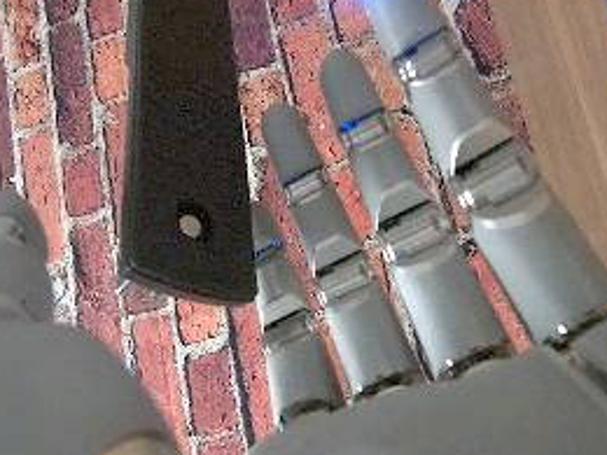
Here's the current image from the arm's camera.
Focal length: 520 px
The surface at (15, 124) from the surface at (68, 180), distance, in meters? 0.138 metres
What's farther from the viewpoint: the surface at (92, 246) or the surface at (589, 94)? the surface at (92, 246)
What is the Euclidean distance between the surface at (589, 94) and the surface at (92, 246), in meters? 0.588 metres
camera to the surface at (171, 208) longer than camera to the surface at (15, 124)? no
